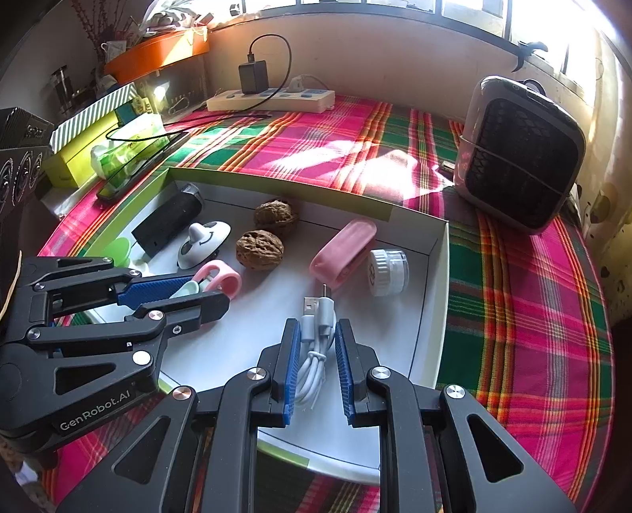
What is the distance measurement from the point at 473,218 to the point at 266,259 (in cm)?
18.6

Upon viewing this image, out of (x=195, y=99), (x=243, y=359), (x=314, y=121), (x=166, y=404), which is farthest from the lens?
(x=195, y=99)

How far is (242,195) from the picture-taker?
188 mm

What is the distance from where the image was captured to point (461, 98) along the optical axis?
33.0cm

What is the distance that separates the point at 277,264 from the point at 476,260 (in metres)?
0.149

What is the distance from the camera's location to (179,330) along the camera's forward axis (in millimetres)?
100

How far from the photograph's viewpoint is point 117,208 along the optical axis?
219 mm

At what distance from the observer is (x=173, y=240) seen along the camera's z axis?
0.177 metres

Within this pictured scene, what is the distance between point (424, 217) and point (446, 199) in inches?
3.66

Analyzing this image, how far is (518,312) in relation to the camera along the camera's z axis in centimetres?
13.2

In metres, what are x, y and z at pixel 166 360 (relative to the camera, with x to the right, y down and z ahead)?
(-0.091, 0.062, 0.119)

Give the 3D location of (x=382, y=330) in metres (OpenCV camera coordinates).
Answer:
(0.038, 0.042, 0.131)

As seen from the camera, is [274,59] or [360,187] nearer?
[360,187]

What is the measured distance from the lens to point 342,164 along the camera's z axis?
0.239 metres

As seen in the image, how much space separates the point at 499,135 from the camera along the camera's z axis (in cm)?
13.8

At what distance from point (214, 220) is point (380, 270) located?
139mm

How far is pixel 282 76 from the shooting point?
43.0 cm

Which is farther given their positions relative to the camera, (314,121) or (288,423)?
(314,121)

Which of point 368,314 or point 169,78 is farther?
point 169,78

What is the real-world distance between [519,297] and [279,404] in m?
0.185

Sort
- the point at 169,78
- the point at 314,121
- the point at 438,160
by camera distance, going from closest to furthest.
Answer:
1. the point at 438,160
2. the point at 314,121
3. the point at 169,78

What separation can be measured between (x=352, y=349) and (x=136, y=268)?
17.4 cm

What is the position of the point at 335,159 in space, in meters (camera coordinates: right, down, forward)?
(0.021, -0.103, 0.246)
